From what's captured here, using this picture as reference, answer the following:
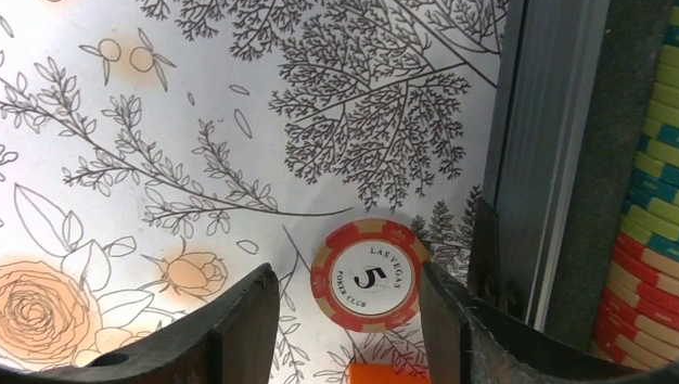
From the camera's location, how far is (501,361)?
0.07 metres

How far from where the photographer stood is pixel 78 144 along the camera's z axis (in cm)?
14.2

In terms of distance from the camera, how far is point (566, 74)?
9.1 cm

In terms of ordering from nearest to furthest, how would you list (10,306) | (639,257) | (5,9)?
(639,257), (5,9), (10,306)

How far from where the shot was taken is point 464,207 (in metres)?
0.15

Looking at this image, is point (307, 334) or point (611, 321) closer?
point (611, 321)

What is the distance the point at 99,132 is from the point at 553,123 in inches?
4.88

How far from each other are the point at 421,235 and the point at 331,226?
0.096 ft

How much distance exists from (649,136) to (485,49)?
0.06 metres

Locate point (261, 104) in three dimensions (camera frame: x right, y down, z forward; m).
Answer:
(-0.023, -0.025, 0.140)

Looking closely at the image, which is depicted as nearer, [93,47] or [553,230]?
[553,230]

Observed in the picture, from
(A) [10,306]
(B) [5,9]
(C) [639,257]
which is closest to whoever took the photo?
(C) [639,257]

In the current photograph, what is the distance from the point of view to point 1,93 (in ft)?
0.45

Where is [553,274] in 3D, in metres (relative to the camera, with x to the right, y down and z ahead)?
(0.046, 0.018, 0.098)

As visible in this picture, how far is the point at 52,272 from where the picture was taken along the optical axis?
152 mm

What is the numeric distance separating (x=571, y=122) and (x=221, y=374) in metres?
0.08

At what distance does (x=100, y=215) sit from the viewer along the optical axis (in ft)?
0.48

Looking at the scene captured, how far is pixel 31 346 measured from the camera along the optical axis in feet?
0.52

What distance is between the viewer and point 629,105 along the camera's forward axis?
0.09m

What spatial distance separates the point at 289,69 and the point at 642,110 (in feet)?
0.29

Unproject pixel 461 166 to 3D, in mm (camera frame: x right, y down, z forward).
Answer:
(38, -8, 145)
